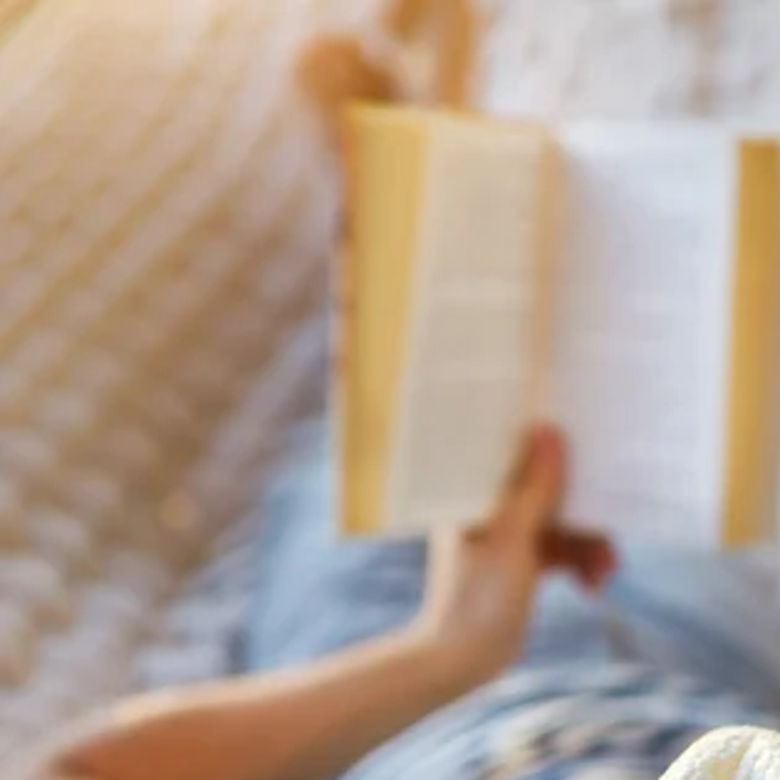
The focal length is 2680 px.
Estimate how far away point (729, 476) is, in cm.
130.9
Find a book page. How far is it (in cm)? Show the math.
Position in the image: (471, 320)
Opposite edges: (442, 523), (496, 127)
Size in the image = sqrt((496 - 442)**2 + (523 - 127)**2) = 400 px
Real size ~ 19.8 cm
Depth = focal length * real size / size in the image = 2680 * 19.8 / 400 = 132.7 cm
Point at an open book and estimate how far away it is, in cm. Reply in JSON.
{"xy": [565, 320], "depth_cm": 135.2}
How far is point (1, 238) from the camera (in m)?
1.511
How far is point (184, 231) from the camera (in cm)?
161.5
